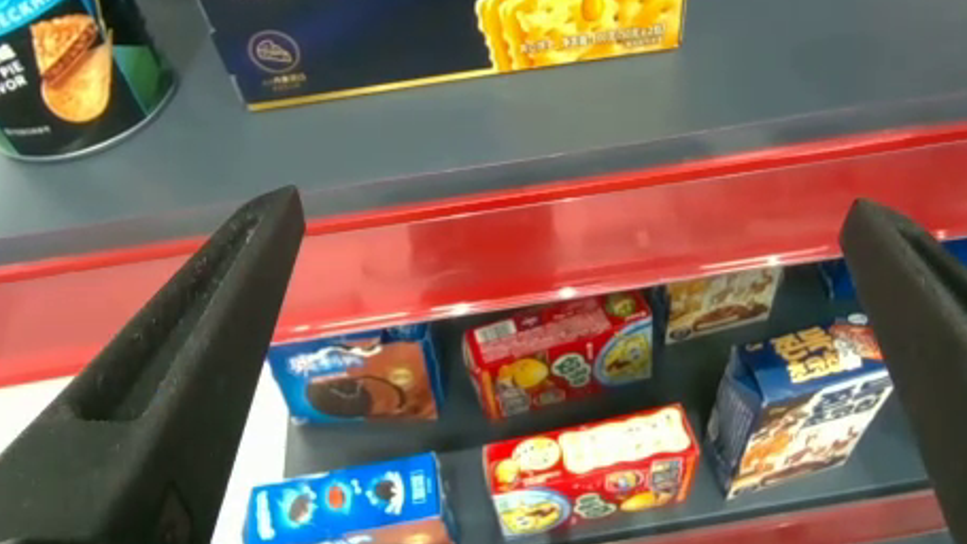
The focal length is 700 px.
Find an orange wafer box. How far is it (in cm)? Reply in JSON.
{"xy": [585, 472], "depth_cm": 41.9}
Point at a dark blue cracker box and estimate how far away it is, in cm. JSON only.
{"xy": [353, 523], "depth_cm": 40.5}
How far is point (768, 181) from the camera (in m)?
0.20
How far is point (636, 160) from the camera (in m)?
0.20
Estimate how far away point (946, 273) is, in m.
0.10
